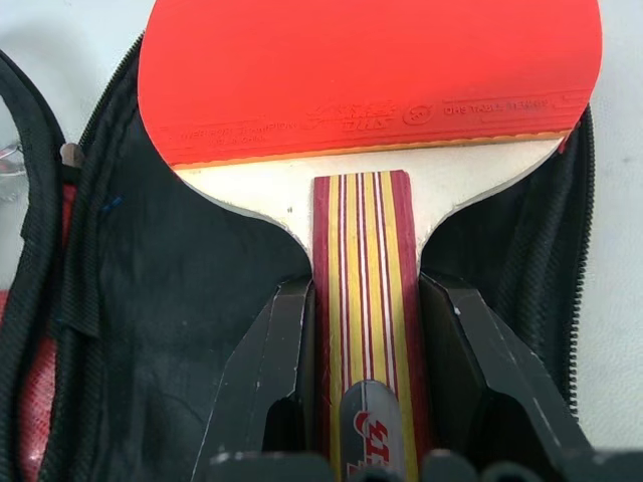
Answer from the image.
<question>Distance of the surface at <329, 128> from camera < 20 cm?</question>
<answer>yes</answer>
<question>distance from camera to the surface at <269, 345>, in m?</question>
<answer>Depth: 0.065 m.</answer>
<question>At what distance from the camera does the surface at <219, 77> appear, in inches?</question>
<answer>I'd estimate 4.7 in.</answer>
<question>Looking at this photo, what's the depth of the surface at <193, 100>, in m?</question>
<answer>Its depth is about 0.118 m.</answer>
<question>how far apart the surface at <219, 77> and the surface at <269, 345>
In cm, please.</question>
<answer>They're about 8.7 cm apart.</answer>
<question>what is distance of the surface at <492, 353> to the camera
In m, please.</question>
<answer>It's roughly 0.063 m from the lens.</answer>
